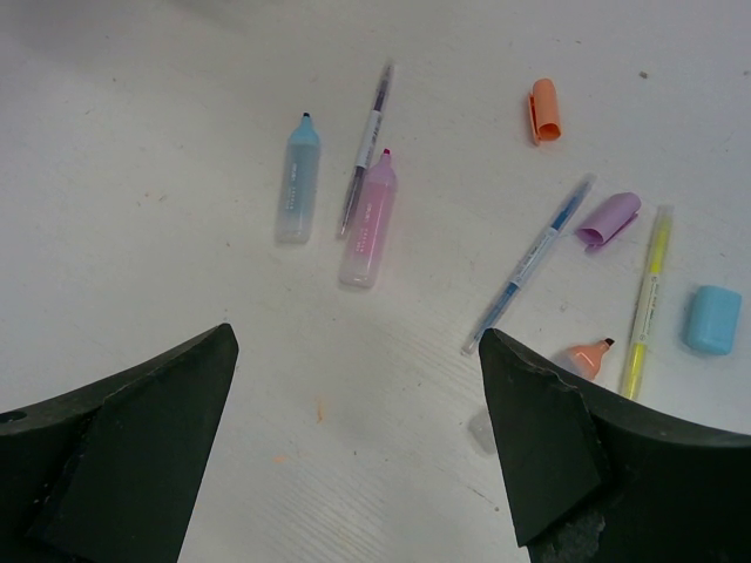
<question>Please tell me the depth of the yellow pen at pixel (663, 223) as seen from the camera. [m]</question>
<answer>around 0.307 metres</answer>
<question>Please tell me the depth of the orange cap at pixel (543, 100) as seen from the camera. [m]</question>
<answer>around 0.324 metres</answer>
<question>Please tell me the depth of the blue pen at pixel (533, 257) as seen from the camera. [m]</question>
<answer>around 0.310 metres</answer>
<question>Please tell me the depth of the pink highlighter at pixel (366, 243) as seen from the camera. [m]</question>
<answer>around 0.313 metres</answer>
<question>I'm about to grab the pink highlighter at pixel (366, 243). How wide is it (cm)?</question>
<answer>around 2.4 centimetres</answer>
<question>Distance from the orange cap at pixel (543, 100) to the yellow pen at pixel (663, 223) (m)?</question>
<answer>around 0.118 metres</answer>
